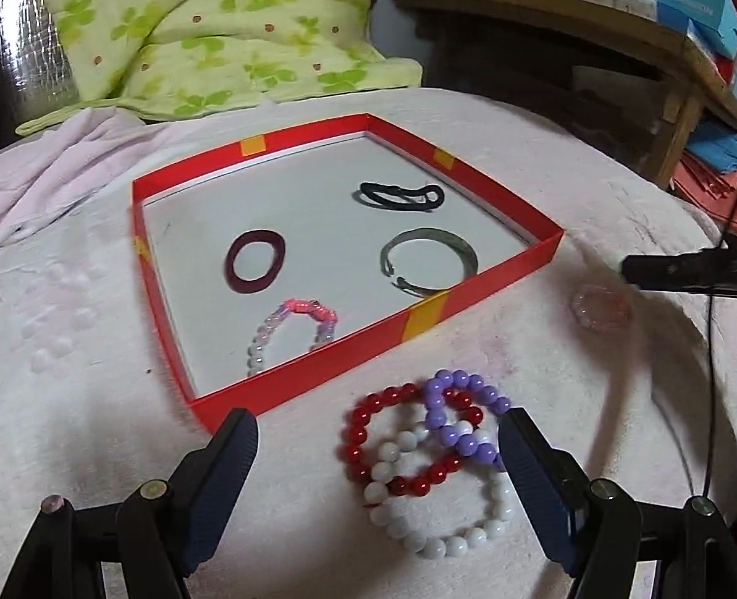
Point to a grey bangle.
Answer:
(429,259)

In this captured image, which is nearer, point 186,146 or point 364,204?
point 364,204

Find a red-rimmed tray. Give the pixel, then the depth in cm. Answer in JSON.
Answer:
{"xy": [499, 272], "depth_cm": 22.2}

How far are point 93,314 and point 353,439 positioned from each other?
20.3cm

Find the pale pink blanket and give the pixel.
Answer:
[36,383]

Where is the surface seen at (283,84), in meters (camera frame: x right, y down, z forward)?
(-0.159, -0.403, 0.618)

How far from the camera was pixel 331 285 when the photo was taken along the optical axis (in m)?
0.233

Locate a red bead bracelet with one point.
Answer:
(363,417)

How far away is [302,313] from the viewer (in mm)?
216

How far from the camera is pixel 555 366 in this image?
0.650ft

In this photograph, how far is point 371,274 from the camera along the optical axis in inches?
9.50

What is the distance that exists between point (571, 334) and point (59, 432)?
31.5 centimetres

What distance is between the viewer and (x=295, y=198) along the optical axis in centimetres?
30.4

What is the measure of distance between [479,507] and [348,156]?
0.331 m

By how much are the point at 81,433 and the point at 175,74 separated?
71.8cm

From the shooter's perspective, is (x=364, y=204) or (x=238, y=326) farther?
(x=364, y=204)

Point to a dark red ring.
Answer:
(255, 263)

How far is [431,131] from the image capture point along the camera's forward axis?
0.460m

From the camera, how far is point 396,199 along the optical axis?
0.307 m

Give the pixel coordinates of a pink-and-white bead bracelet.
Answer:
[288, 331]

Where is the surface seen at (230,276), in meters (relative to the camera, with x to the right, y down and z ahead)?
(-0.089, -0.016, 0.233)

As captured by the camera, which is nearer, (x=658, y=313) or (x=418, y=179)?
(x=658, y=313)

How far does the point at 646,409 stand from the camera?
0.573 feet
